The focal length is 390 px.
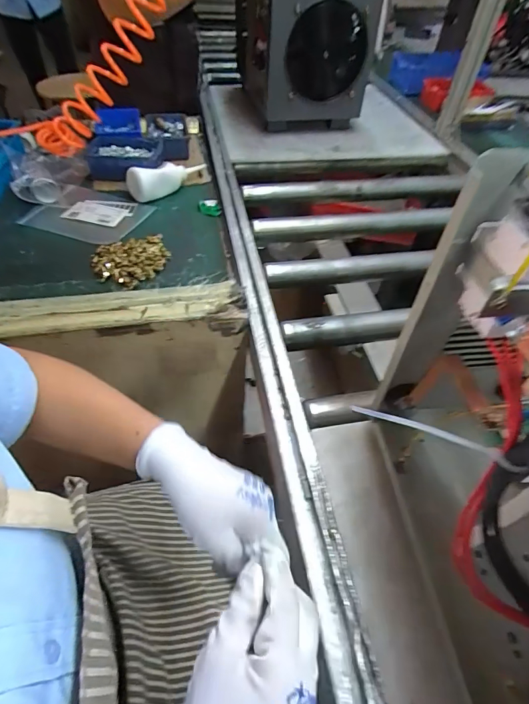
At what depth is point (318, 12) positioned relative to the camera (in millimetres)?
942

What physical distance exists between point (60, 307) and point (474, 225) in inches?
20.63

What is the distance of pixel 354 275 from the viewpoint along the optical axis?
72.5 centimetres

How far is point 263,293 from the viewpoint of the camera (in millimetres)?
630

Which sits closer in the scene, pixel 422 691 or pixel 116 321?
pixel 422 691

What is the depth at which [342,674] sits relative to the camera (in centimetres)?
31.5

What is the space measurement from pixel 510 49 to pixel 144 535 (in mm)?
2435

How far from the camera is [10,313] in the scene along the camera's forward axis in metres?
0.55

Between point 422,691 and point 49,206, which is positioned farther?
point 49,206

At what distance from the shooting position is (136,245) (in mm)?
647

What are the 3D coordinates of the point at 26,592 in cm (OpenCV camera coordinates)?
(-14.3, 14.5, 23.5)

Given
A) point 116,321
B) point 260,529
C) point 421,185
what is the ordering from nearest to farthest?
point 260,529
point 116,321
point 421,185

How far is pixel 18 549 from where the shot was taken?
24.4 centimetres

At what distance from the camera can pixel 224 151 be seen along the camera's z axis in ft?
3.29

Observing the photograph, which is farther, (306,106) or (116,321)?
(306,106)

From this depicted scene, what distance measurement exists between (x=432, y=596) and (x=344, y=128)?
1187 mm

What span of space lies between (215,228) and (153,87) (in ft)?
2.23

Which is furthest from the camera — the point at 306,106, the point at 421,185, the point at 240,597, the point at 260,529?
the point at 306,106

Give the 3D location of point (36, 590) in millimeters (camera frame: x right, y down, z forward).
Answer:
(-140, 147, 240)

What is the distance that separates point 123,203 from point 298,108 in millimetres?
600

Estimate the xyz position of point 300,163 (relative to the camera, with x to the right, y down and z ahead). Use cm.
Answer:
(9.5, -49.5, 102.2)

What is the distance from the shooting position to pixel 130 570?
0.51 m

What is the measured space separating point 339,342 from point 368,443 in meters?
0.21
